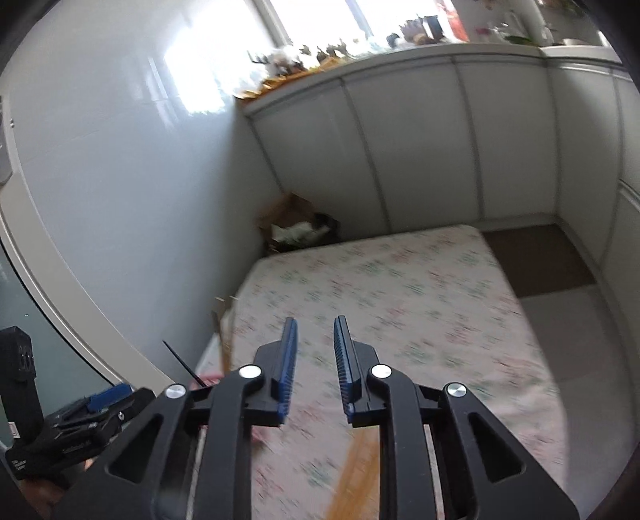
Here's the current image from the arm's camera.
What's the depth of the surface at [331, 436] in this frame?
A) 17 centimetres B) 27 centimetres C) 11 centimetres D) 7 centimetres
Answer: B) 27 centimetres
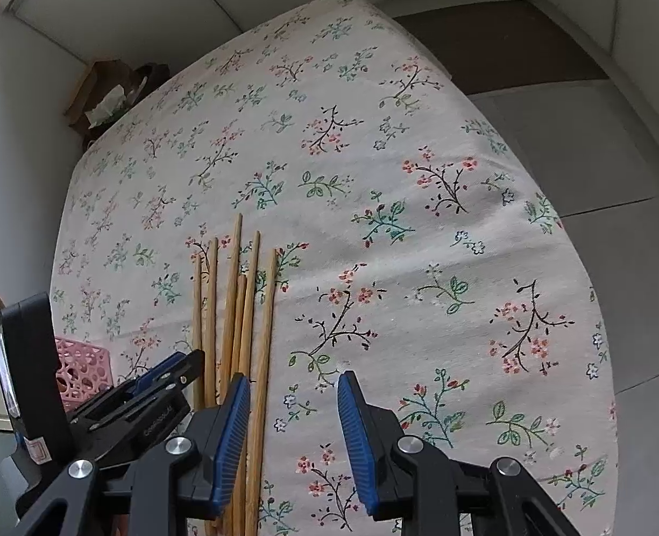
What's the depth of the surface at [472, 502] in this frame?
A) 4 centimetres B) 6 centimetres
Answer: B) 6 centimetres
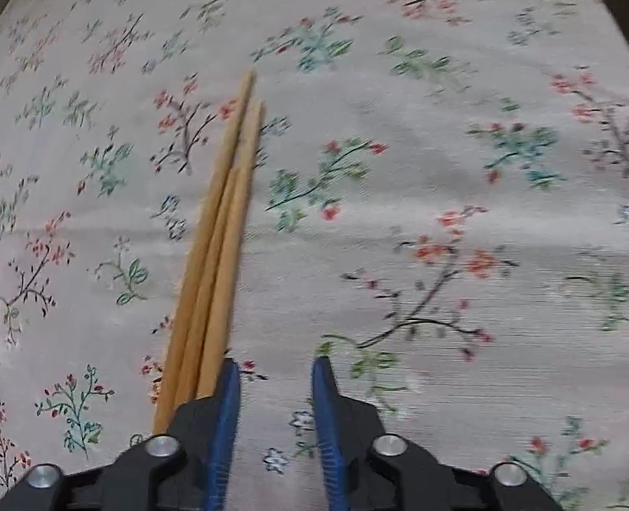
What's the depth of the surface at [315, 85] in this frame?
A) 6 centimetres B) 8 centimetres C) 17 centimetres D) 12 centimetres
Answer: C) 17 centimetres
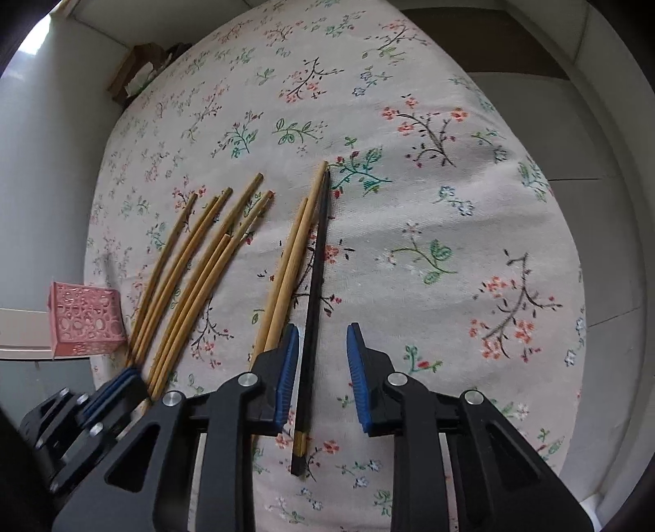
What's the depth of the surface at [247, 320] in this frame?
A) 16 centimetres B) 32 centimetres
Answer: A) 16 centimetres
